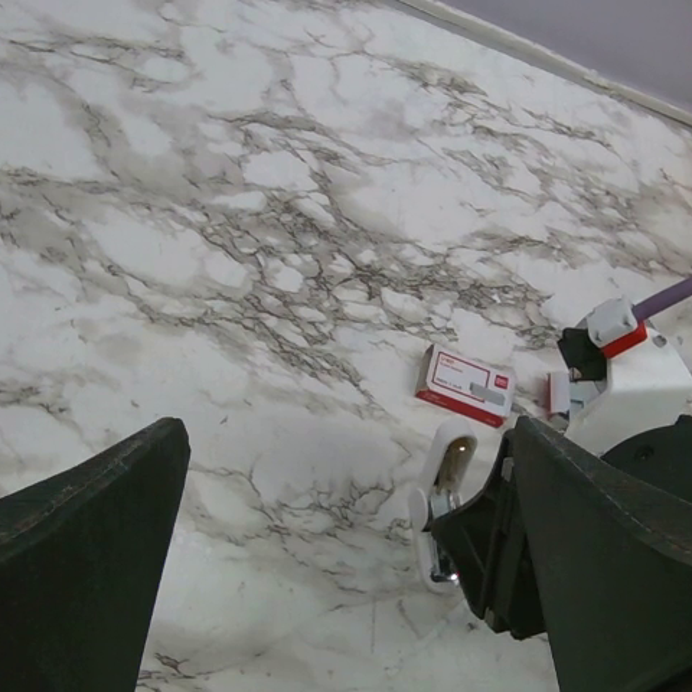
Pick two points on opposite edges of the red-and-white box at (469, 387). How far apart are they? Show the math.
Real size: about 7.1 cm
Edges: (421, 370), (510, 402)
Apparent size = sqrt((510 - 421)^2 + (402 - 370)^2) = 95 px
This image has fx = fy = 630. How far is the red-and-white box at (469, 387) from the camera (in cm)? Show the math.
Distance from the camera = focal length * real size / apparent size = 630 * 7.1 / 95 = 47.1 cm
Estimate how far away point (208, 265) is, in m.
0.441
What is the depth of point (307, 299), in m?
0.456
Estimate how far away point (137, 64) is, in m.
0.492
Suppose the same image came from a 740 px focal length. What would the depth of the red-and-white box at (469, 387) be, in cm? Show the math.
Distance from the camera = focal length * real size / apparent size = 740 * 7.1 / 95 = 55.3 cm
